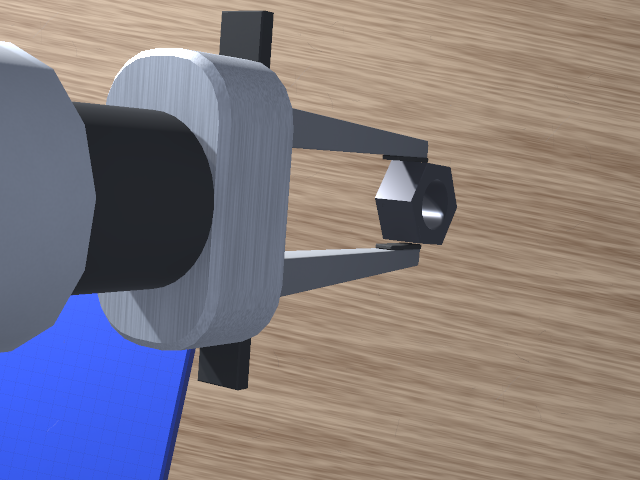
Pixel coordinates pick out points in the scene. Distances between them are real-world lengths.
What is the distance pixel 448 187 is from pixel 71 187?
22.9 centimetres

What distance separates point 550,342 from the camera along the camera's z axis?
4.460ft

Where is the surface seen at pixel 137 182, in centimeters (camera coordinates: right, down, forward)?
(-4.8, -1.5, 29.5)

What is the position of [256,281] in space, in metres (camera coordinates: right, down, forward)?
(-0.019, 0.012, 0.339)

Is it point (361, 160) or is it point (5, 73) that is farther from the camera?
point (361, 160)

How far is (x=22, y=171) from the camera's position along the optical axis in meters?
0.249

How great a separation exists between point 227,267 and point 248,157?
3.3 cm

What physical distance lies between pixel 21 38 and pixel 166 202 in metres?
1.163

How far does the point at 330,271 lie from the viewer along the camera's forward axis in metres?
0.401

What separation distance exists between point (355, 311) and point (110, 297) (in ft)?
3.357

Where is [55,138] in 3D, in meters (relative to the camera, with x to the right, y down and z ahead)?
(-0.061, -0.023, 0.259)

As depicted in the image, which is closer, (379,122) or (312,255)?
(312,255)

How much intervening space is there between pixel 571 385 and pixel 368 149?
1.004 meters

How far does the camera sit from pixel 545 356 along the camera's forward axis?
135.8cm

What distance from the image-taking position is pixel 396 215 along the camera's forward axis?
0.447m

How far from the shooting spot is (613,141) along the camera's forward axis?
1379 millimetres

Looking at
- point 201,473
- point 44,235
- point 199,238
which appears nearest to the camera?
point 44,235

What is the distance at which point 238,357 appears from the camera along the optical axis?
364 mm

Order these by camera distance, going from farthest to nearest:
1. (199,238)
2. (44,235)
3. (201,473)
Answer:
(201,473) → (199,238) → (44,235)

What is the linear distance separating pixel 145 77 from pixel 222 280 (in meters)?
0.066

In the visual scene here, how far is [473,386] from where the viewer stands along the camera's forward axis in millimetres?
1356

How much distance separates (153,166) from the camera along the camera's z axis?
0.988 feet
